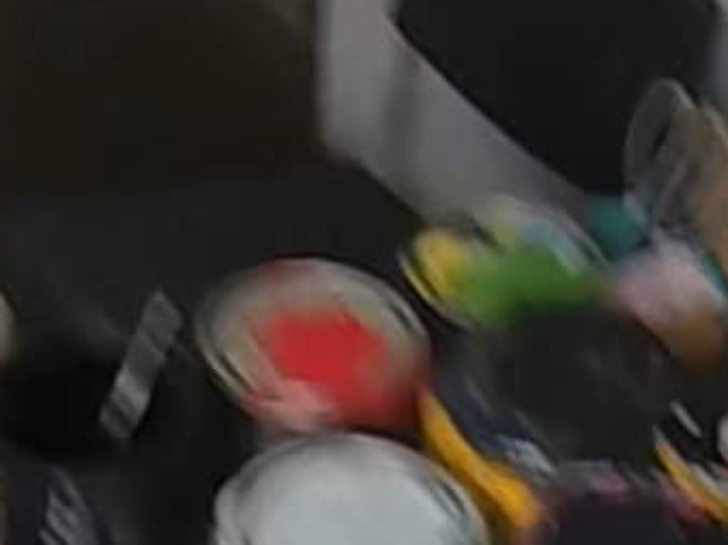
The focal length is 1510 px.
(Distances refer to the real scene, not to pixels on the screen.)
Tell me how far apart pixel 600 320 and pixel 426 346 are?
0.275 ft

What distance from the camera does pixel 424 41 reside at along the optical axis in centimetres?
114.8

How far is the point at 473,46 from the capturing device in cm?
111.9

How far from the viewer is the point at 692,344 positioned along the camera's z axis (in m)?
0.816

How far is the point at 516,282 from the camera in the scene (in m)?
0.762

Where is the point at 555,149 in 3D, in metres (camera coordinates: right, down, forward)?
(0.134, -0.086, 1.064)

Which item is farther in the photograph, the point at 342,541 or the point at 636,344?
the point at 636,344

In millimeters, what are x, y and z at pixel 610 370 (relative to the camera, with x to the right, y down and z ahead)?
(114, 45, 692)

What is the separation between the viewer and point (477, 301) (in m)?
0.763

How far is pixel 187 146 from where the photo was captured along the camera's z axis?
1.208m

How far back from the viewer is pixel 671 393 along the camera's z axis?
0.684 m

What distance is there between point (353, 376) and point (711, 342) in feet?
0.720

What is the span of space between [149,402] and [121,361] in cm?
2.4

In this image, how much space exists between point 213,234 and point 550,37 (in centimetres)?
33.1

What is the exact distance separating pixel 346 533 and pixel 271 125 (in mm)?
731

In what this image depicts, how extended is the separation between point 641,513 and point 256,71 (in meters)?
0.729

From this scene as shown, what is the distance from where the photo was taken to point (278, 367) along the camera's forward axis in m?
0.713

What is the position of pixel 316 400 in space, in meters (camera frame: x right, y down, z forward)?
(-0.022, 0.059, 0.703)

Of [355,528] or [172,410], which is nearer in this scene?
[355,528]

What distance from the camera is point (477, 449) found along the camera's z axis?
672 millimetres
